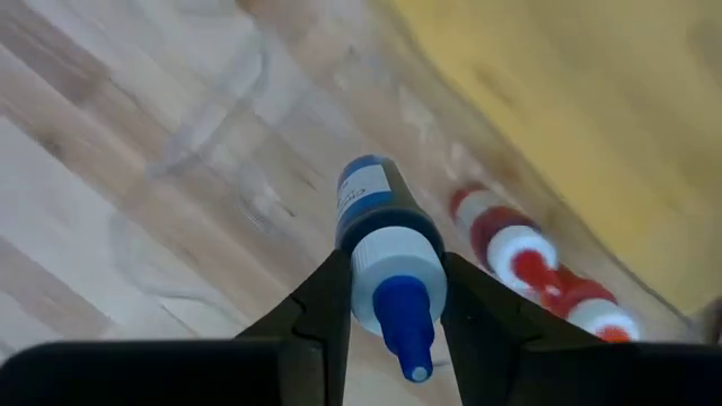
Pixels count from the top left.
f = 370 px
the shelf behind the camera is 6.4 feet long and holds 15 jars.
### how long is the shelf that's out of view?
6.4 feet long

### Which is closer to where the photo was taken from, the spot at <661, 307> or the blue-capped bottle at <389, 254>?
The blue-capped bottle at <389, 254>.

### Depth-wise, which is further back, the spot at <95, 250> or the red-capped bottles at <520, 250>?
The spot at <95, 250>.

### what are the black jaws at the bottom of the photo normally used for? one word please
gripping

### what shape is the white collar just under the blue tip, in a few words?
round, like a short cylinder

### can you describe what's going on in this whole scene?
a black gripper is holding a small bottle with a blue tip and a white collar over a light wood-grain surface. two little bottles with red tips lie off to the right, next to a yellowish flat area. some clear, see-through plastic-looking stuff is on the surface to the left.

